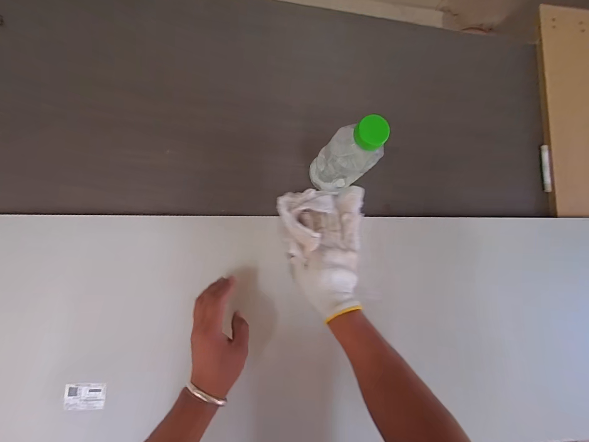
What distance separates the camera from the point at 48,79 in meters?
0.508

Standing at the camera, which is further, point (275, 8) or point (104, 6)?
point (275, 8)

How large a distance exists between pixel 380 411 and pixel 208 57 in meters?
0.734

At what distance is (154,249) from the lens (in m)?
1.069

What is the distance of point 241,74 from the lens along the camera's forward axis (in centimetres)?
66.0

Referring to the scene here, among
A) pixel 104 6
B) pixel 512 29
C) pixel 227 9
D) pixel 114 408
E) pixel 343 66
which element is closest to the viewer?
pixel 104 6

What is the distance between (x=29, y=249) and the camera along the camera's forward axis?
800mm

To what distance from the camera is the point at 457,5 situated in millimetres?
1260

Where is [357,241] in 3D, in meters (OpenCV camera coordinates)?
(0.114, 0.037, 0.499)

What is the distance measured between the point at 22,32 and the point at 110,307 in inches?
30.75

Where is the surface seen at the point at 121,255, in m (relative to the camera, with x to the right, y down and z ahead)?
(-0.612, 0.121, 0.971)

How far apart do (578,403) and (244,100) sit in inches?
48.22

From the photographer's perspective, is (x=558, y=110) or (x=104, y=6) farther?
(x=558, y=110)

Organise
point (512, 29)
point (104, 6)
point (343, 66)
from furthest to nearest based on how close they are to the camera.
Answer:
point (512, 29) → point (343, 66) → point (104, 6)

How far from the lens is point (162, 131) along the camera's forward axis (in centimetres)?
60.0

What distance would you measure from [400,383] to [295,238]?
0.792 feet

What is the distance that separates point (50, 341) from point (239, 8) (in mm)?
1050

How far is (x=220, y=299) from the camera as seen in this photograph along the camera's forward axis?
387 mm

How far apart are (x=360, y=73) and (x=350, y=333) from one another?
1.888ft

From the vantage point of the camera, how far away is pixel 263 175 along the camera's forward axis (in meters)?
0.573

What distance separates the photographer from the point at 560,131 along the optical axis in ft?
2.086

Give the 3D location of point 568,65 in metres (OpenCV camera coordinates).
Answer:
(0.611, -0.346, 0.612)

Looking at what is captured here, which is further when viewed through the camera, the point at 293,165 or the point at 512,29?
the point at 512,29
